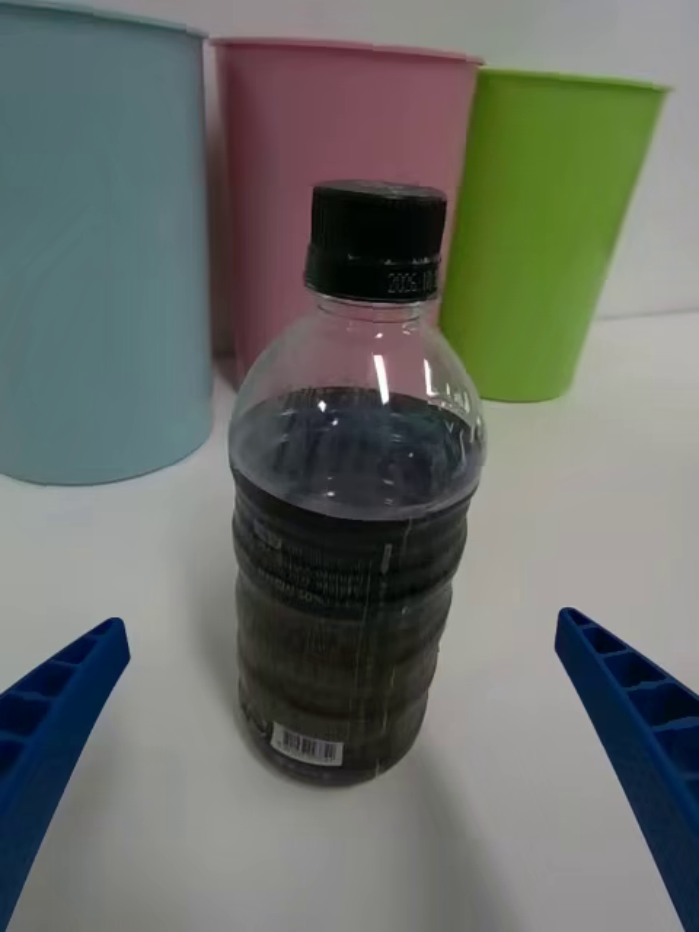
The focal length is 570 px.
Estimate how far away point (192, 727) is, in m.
0.211
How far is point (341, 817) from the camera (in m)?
0.185
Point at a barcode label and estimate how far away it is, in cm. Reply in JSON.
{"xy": [309, 747], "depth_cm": 17.9}
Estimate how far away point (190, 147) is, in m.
0.286
